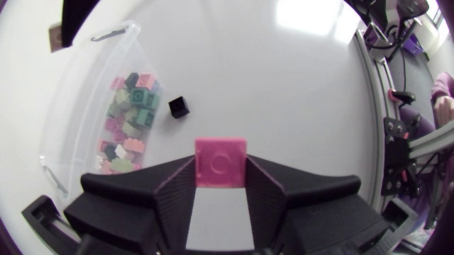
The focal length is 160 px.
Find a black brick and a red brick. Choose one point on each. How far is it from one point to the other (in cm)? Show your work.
Black brick: pixel (179, 106), depth: about 30.0 cm
Red brick: pixel (220, 162), depth: about 9.8 cm
Difference across the image: about 9.0 cm
Depth difference = 30.0 - 9.8 = 20.2 cm
Distance = sqrt(difference across the image^2 + depth difference^2) = sqrt(9.0^2 + 20.2^2) = 22.1 cm
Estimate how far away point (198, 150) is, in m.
0.098
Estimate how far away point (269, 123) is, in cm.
28.0
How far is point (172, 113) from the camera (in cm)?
29.4
